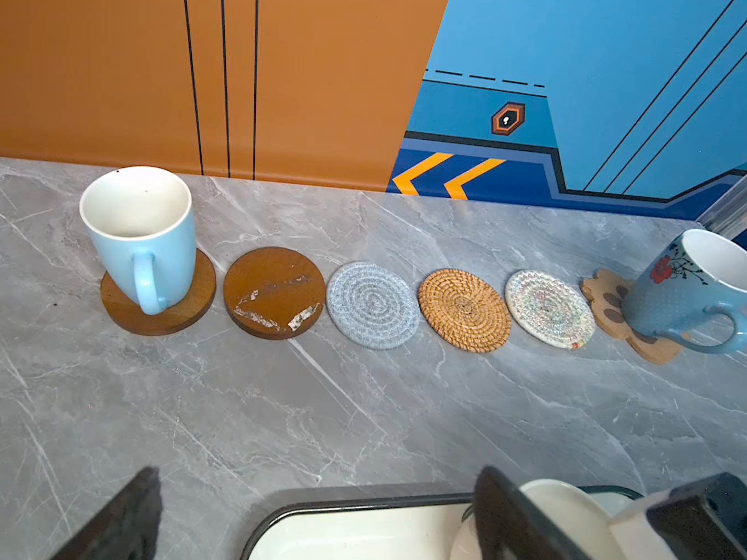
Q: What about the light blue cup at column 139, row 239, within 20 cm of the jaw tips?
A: no
